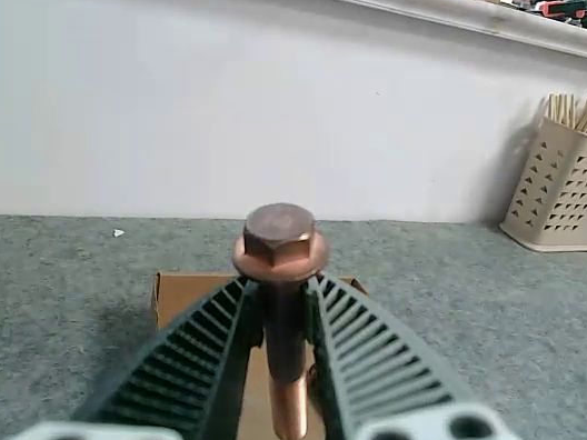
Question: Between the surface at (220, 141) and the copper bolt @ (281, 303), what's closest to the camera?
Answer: The copper bolt @ (281, 303).

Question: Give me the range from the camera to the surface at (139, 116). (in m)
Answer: Approx. 0.460 meters.

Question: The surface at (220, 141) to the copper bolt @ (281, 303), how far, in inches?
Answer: Approx. 15.6 inches.

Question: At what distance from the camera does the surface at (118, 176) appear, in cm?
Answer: Approx. 48.2 centimeters.

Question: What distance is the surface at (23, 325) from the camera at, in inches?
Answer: Approx. 13.8 inches.

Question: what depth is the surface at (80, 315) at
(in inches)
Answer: Approx. 14.6 inches.

